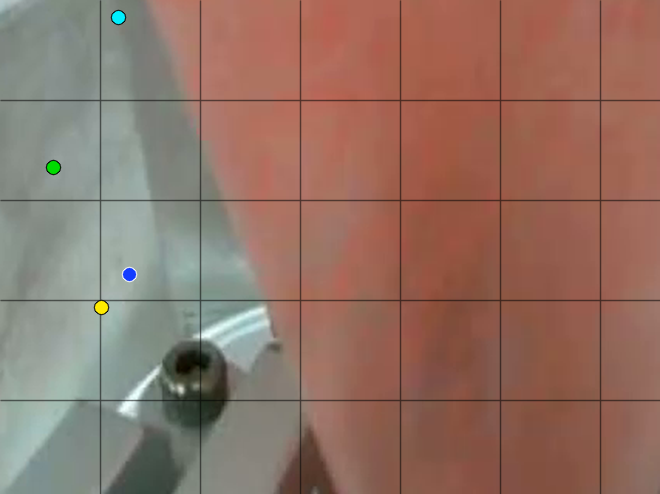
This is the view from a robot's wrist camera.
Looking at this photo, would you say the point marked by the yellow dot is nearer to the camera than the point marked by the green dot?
nope
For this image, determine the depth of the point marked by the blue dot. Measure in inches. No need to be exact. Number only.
12
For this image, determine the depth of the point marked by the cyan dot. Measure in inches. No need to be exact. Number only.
10
